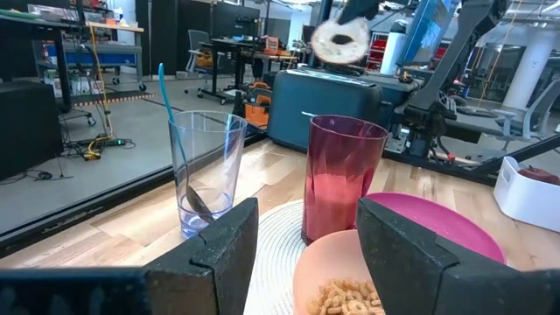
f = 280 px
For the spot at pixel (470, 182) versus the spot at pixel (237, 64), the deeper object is the spot at pixel (237, 64).
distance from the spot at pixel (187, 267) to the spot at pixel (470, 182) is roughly seventy-four centimetres
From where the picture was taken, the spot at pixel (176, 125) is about twenty-nine centimetres away.
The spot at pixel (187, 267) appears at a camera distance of six centimetres.
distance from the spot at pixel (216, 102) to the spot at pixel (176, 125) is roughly four hundred thirty-two centimetres
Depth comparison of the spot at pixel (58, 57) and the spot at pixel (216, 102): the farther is the spot at pixel (216, 102).
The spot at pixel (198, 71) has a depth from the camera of four hundred seventy-six centimetres.
